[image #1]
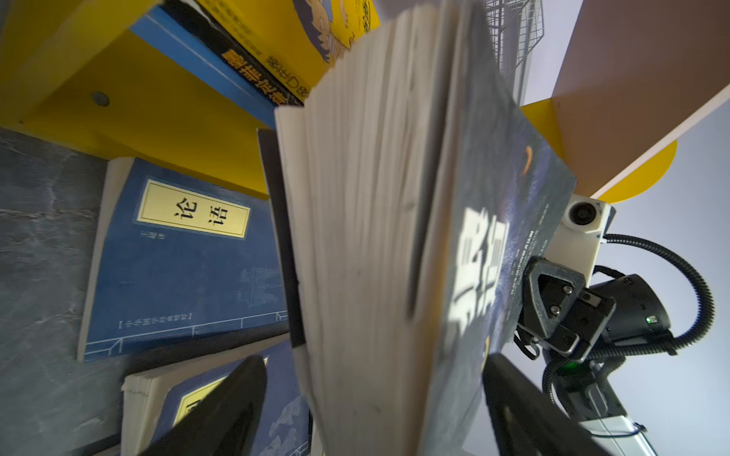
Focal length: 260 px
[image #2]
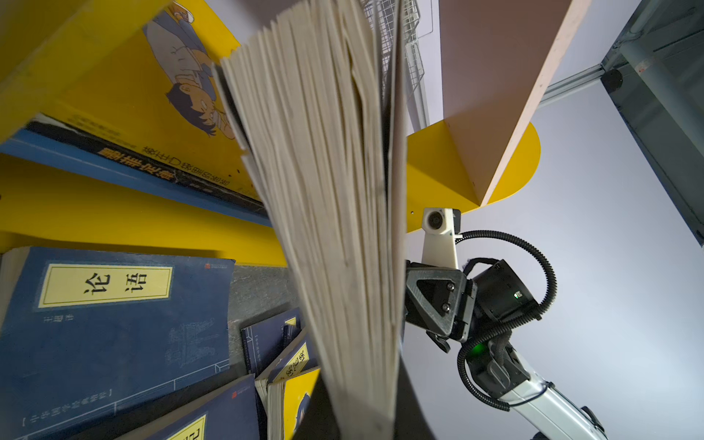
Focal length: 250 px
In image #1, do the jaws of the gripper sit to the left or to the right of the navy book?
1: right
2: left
1
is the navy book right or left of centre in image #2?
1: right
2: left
2
